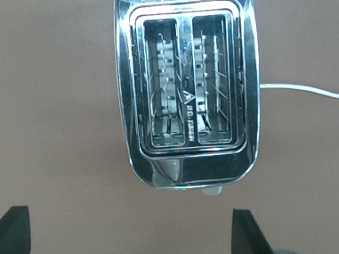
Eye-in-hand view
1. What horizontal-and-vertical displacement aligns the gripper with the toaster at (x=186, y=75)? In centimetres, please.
Right by 4.4 centimetres; up by 5.2 centimetres
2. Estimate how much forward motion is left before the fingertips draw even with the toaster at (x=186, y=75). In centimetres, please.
21.6 centimetres
